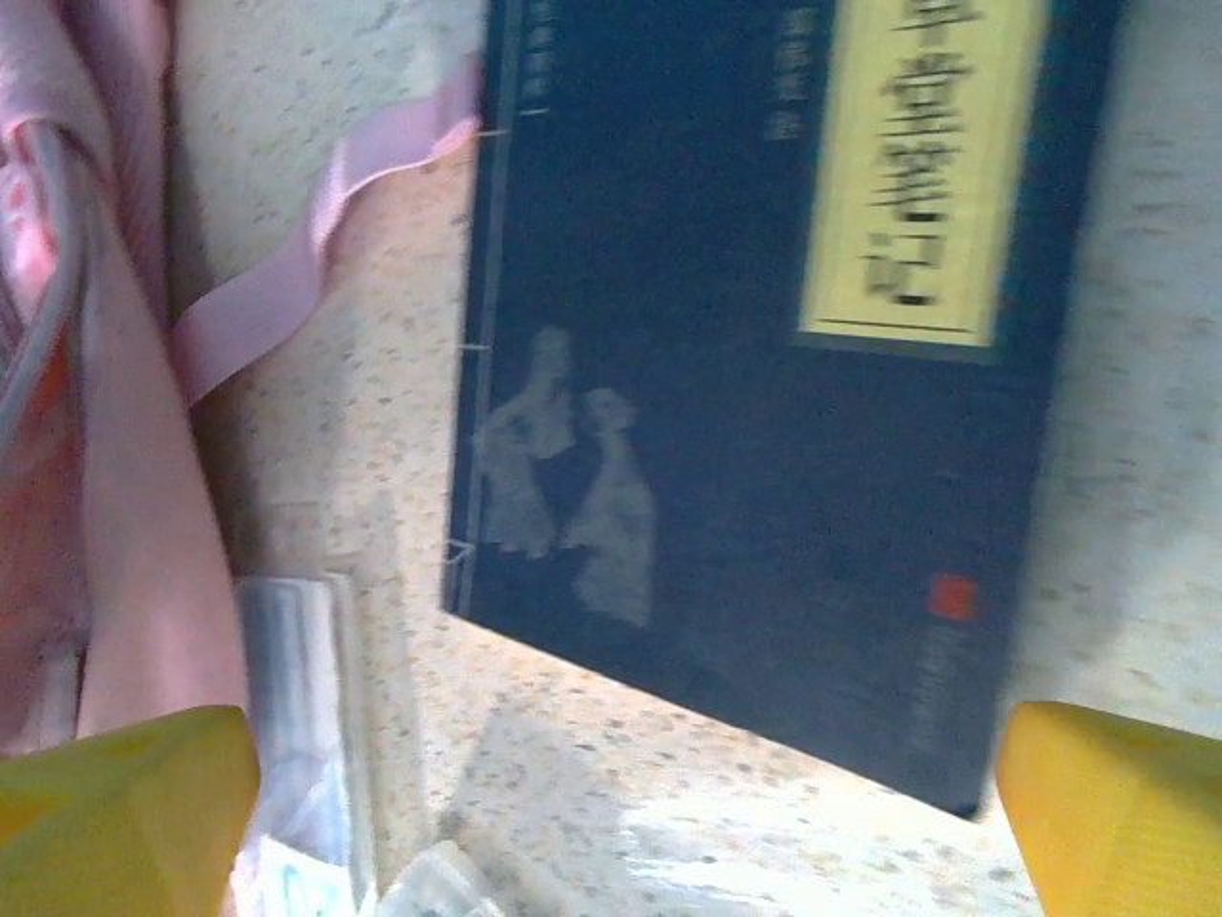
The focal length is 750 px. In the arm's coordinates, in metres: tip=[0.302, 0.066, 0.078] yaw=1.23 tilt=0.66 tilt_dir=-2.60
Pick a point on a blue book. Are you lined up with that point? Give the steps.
Blue book: at (774, 228)
Where the gripper would land if it went straight down: (776, 635)
Gap right in the picture ≈ 0.000 m
Gap up in the picture ≈ 0.074 m
Picture right, in the arm's axes = (cos(yaw), sin(yaw)) = (cos(1.23), sin(1.23)) = (0.334, 0.942)
Picture up, in the arm's axes = (-sin(yaw), cos(yaw)) = (-0.942, 0.334)
Move = gap right × picture right + gap up × picture up = 0.000 × (0.334, 0.942) + 0.074 × (-0.942, 0.334) = (-0.070, 0.025) m
Target = tip + move = (0.302, 0.066) + (-0.070, 0.025) = (0.232, 0.091) m
Distance to move = √((-0.070)² + 0.025²) = 0.074 m
Lined up (within 0.02 m)? 0.074 ≥ 0.02, so no
